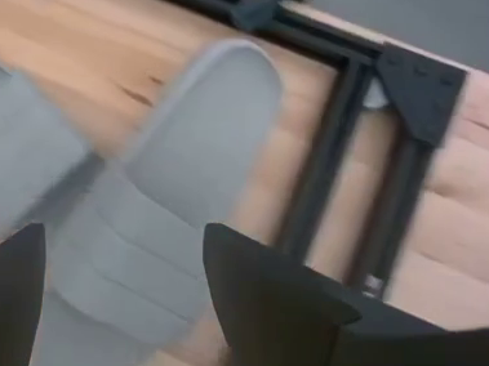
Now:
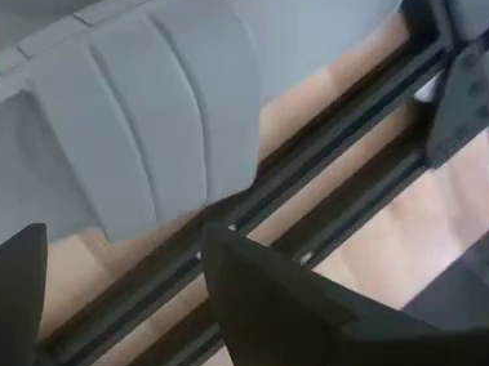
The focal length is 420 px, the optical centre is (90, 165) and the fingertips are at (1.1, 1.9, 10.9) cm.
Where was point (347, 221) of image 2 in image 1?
[393, 221]
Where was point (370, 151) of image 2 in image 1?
[376, 162]
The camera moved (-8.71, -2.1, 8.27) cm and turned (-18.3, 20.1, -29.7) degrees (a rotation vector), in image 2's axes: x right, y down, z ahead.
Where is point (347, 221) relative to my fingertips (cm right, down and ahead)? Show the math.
Same point in image 1: (393, 221)
Lens distortion: small
Without the rotation = (393, 221) rotated by (18.3, -20.1, 29.7) degrees = (184, 177)
Disparity in x = 184 − 347 = -163 px
Pixels from centre = 184 − 90 = 94 px
Depth = (focal length × move right − pixels from centre × move ahead) ÷ disparity = (420 × (-8.71) − 94 × 8.27) ÷ (-163) = (-3658.2 − 777.38) ÷ (-163) = -4435.58 ÷ (-163) = 27.2 cm
Right of the camera ≈ 16.9 cm
Down from the camera ≈ 3.7 cm
From the fingertips = (right, down, depth) − fingertips = (16.9, 3.7, 27.2) − (1.1, 1.9, 10.9) = (15.8, 1.8, 16.3) cm
Between the fingers? no
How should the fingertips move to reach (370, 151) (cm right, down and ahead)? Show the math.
Same point in image 1: (376, 162)
Lens distortion: small
Without the rotation = (376, 162) rotated by (18.3, -20.1, 29.7) degrees = (203, 129)
Disparity in x = 203 − 370 = -167 px
Pixels from centre = 203 − 90 = 113 px
Depth = (focal length × move right − pixels from centre × move ahead) ÷ disparity = (420 × (-8.71) − 113 × 8.27) ÷ (-167) = (-3658.2 − 934.51) ÷ (-167) = -4592.71 ÷ (-167) = 27.5 cm
Right of the camera ≈ 18.6 cm
Down from the camera ≈ -0.9 cm
From the fingertips = (right, down, depth) − fingertips = (18.6, -0.9, 27.5) − (1.1, 1.9, 10.9) = (17.5, -2.8, 16.6) cm
Between the fingers? no
